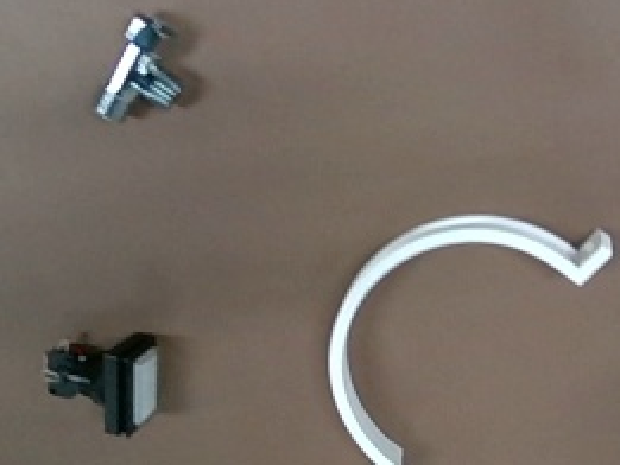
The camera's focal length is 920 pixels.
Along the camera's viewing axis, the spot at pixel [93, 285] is 21.3 inches out.
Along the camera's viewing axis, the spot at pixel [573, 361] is 20.1 inches out.
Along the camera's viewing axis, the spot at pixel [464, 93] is 18.8 inches out.
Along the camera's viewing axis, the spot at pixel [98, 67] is 19.8 inches out.
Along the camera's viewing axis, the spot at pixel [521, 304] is 19.9 inches out.
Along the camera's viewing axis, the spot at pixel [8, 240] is 21.3 inches out.
